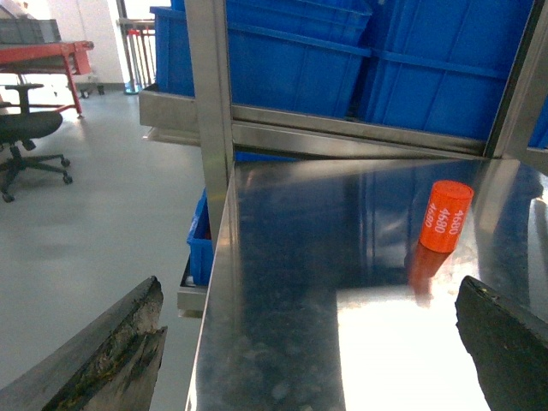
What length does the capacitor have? ~9.3 cm
